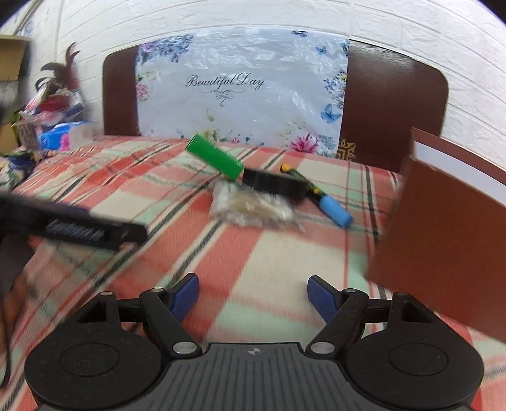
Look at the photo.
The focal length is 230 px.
Any idea how far the flowered plastic cover at [240, 88] is from the green box at [215, 156], in mm? Tell me briefly. -> About 256 mm, straight-line.
Ignore everything else; how wide is the green box at [215, 156], in mm? Answer in a sentence. -> It measures about 19 mm.
Need the closer of the flowered plastic cover and the green box at [215, 156] to the camera. Tell me briefly. -> The green box, by the look of it.
Which object lies further away from the lens, the brown open box at [443, 228] or the blue tissue pack? Tell me briefly. -> Farther: the blue tissue pack
How much is the distance from the brown open box at [443, 228] to the blue tissue pack at [66, 136], in mm? Tell me briefly. -> 637 mm or so.
